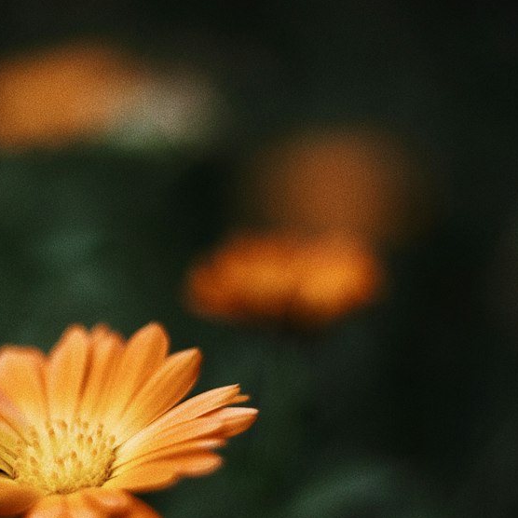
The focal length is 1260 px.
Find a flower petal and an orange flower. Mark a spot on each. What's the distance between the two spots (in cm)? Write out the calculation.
Flower petal: at (185, 432), depth: about 16.1 cm
Orange flower: at (61, 434), depth: about 18.8 cm
Gap across the image: about 1.6 cm
Depth gap = 18.8 - 16.1 = 2.7 cm
Total distance = sqrt(gap across the image^2 + depth gap^2) = sqrt(1.6^2 + 2.7^2) = 3.1 cm
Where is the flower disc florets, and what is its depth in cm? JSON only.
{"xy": [64, 456], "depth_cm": 18.5}
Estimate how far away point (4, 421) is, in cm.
18.5
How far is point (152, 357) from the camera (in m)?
0.18
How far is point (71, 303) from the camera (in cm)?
29.0
